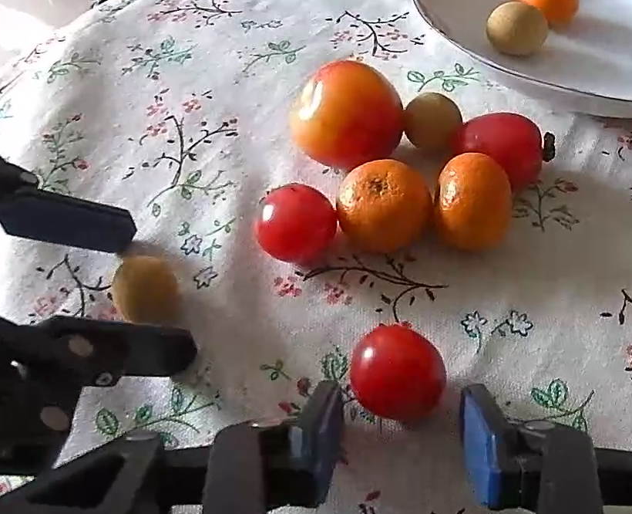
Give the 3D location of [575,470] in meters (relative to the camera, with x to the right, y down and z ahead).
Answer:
(0.038, 0.032, 0.075)

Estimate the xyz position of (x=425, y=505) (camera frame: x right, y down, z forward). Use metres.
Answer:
(0.029, 0.069, 0.146)

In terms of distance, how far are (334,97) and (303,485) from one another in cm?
15.1

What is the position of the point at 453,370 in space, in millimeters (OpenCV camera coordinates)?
(43, 36, 175)

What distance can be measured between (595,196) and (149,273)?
0.172 metres

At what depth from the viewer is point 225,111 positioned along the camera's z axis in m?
0.269

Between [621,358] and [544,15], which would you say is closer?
[621,358]

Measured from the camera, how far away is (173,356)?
0.579 feet

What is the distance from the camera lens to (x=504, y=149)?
0.664ft

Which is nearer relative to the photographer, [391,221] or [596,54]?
[391,221]

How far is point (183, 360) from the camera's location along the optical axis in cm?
17.9

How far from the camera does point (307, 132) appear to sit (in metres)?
0.218

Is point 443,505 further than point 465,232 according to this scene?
No

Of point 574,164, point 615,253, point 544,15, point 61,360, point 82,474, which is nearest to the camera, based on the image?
point 82,474

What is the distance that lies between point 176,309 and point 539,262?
0.429 feet

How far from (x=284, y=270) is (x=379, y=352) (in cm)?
7.4

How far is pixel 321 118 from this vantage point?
21.1 centimetres

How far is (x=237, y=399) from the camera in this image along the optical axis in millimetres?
177

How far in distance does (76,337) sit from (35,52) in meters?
0.262

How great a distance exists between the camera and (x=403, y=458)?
0.157 metres

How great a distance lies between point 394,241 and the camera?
194mm

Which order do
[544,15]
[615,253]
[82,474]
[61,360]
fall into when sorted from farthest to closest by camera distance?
[544,15]
[615,253]
[61,360]
[82,474]

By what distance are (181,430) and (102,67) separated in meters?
0.222
